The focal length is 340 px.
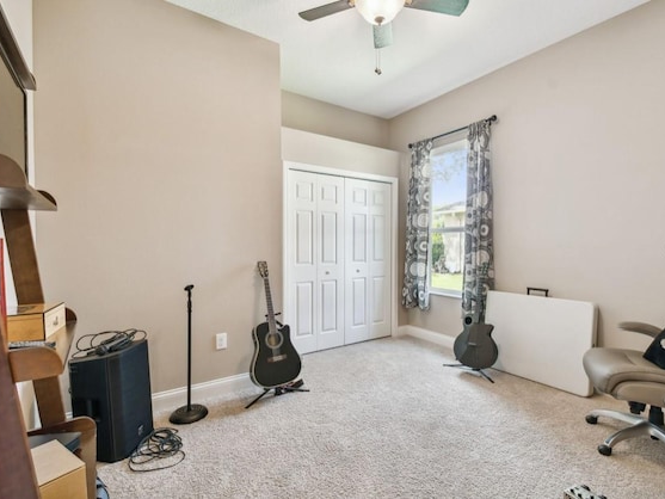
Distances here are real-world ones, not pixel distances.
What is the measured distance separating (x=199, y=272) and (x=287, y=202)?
1192mm

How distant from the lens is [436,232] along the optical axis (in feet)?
12.7

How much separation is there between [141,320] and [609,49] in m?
3.88

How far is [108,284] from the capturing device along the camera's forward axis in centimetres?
224

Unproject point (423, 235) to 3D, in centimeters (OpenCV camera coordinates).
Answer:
(105, -16, 384)

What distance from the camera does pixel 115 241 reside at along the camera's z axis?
7.41ft

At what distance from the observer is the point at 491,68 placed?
313 cm

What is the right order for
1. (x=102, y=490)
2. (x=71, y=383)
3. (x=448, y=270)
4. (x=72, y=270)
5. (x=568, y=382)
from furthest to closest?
(x=448, y=270) → (x=568, y=382) → (x=72, y=270) → (x=71, y=383) → (x=102, y=490)

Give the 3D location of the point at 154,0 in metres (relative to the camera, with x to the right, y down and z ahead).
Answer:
(-1.21, -1.70, 2.35)

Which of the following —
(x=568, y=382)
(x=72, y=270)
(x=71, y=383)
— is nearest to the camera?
(x=71, y=383)

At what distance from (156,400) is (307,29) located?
116 inches

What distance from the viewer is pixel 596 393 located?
2.52 meters

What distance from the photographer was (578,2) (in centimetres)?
225

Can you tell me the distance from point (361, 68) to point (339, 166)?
97cm

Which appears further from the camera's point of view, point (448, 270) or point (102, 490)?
point (448, 270)

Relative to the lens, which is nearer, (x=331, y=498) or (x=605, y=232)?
(x=331, y=498)

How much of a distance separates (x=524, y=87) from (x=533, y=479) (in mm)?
2979

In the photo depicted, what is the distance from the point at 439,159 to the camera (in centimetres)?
379

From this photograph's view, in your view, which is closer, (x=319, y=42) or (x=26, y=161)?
(x=26, y=161)

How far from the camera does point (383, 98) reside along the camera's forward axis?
3.84 metres

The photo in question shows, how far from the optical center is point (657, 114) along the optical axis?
2.22 meters

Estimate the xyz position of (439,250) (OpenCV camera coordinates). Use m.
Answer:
(1.24, 0.01, 3.83)

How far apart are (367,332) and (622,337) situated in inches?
92.3
